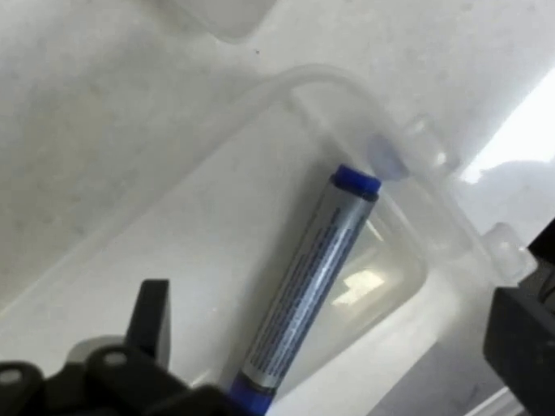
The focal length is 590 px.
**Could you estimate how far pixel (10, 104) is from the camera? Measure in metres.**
It's 0.210 m away.

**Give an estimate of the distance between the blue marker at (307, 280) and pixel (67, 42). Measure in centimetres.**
About 12.3 cm apart.

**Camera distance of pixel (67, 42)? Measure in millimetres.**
208 mm, roughly.

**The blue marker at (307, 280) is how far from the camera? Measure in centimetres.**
Roughly 22.7 cm.

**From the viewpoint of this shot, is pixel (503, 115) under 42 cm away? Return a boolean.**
true

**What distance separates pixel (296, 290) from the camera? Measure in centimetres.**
22.9 cm.

